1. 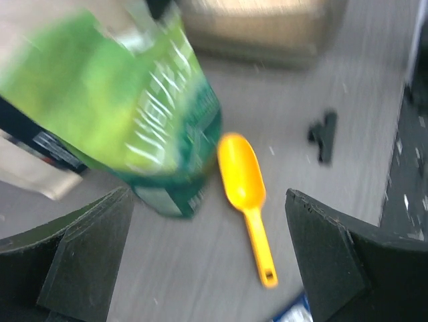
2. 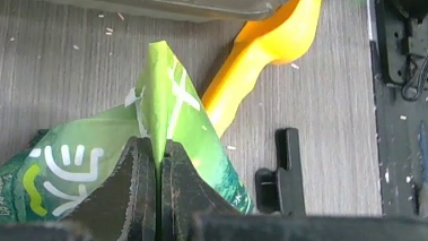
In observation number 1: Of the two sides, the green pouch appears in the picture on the left.
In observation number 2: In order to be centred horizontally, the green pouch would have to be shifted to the right.
